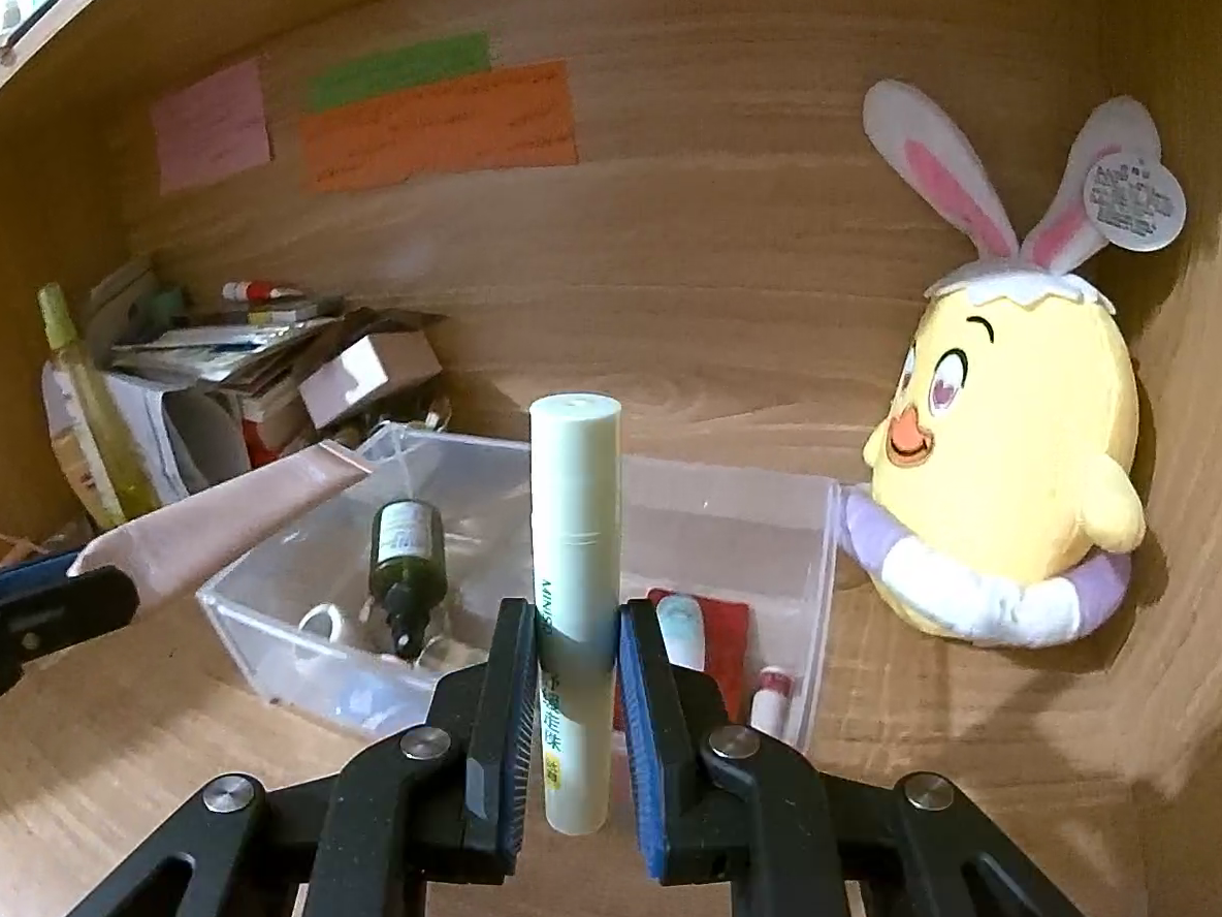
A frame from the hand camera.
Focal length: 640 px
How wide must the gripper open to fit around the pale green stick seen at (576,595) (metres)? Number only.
0.014
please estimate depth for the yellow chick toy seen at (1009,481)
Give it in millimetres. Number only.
207
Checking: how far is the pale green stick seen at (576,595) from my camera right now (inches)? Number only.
4.4
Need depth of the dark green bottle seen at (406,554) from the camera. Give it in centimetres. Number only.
31.2
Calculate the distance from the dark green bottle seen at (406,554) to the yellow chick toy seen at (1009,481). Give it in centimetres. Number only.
27.8
